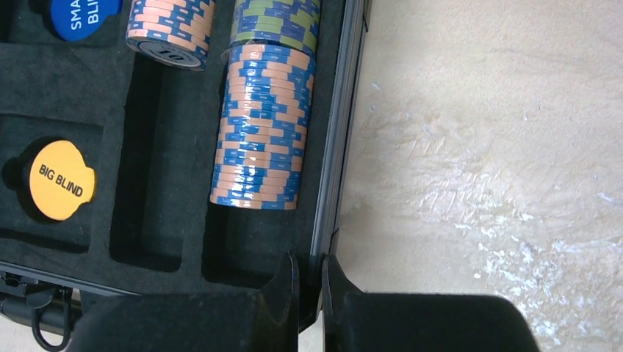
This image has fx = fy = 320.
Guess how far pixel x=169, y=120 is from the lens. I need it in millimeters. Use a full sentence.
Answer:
Looking through the camera, pixel x=169, y=120 is about 176 mm away.
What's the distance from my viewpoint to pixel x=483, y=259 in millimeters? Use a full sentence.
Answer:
Judging by eye, pixel x=483, y=259 is 174 mm from the camera.
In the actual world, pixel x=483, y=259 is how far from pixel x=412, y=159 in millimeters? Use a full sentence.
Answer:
From pixel x=483, y=259 to pixel x=412, y=159 it is 67 mm.
